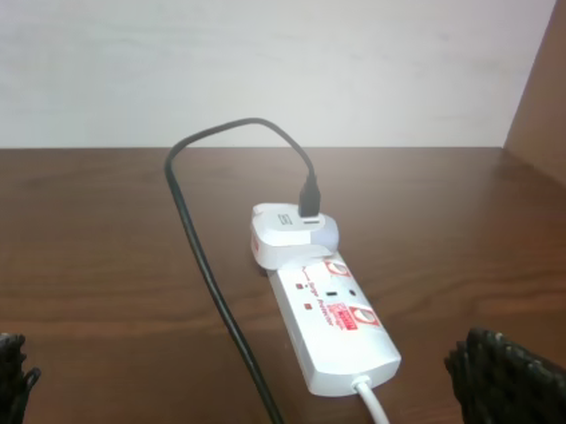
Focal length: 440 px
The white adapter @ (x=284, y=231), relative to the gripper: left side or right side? right
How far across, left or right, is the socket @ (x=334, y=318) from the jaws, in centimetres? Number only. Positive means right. +7.2
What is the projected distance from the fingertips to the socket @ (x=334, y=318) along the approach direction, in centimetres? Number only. 17.6
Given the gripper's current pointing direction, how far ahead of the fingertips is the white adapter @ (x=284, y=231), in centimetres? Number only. 23.5
